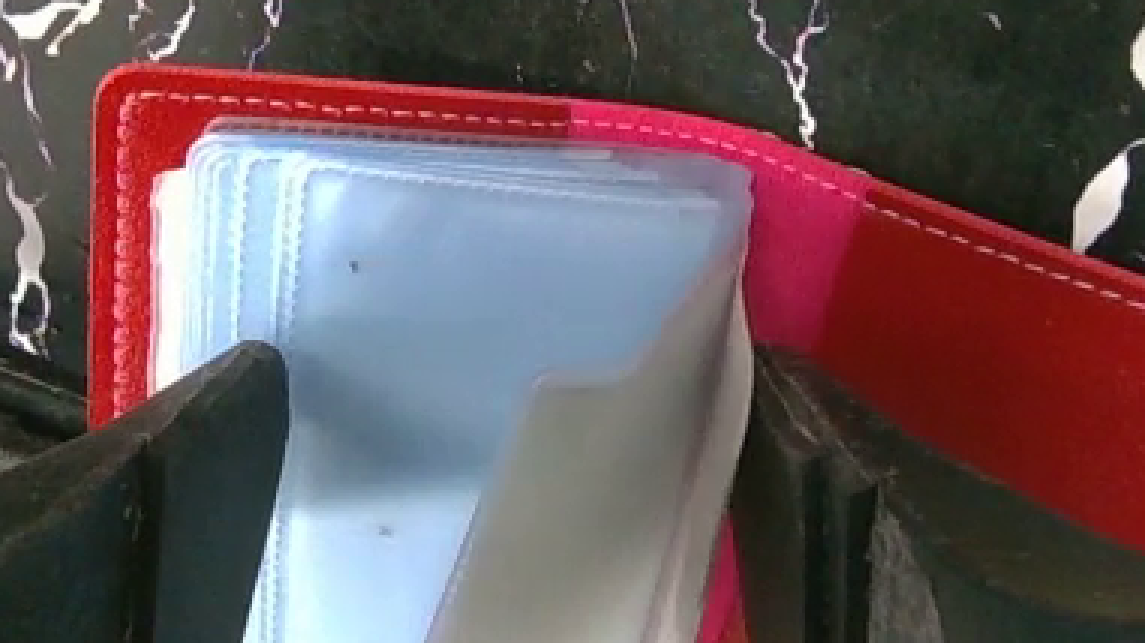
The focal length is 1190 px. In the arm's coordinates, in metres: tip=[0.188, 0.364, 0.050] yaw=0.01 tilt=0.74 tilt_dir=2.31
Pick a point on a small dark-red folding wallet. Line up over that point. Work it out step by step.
Small dark-red folding wallet: at (1047, 371)
Going straight down, the gripper lands at: (502, 363)
Error right in the picture ~ 0.060 m
Error up in the picture ~ 0.001 m
Picture right, in the arm's axes = (cos(yaw), sin(yaw)) = (cos(0.01), sin(0.01)) = (1.000, 0.010)
Picture up, in the arm's axes = (-sin(yaw), cos(yaw)) = (-0.010, 1.000)
Move = error right * picture right + error up * picture up = 0.060 * (1.000, 0.010) + 0.001 * (-0.010, 1.000) = (0.060, 0.002) m
Goal = tip + move = (0.188, 0.364) + (0.060, 0.002) = (0.248, 0.366) m
Distance to move = sqrt(0.060**2 + 0.002**2) = 0.060 m
Lined up before the move (within 0.02 m)? 0.060 >= 0.02, so no
